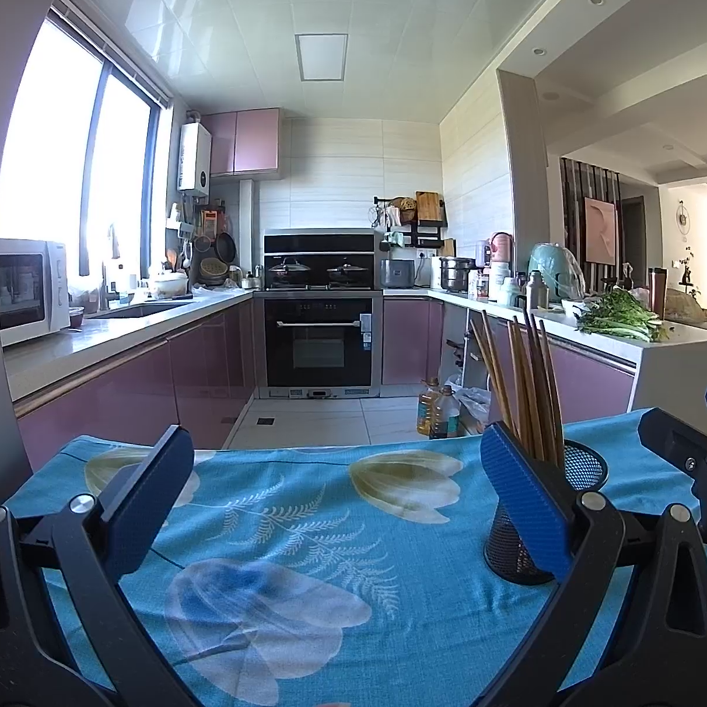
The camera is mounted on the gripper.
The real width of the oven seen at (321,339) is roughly 0.894m.
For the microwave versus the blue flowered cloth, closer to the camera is the blue flowered cloth.
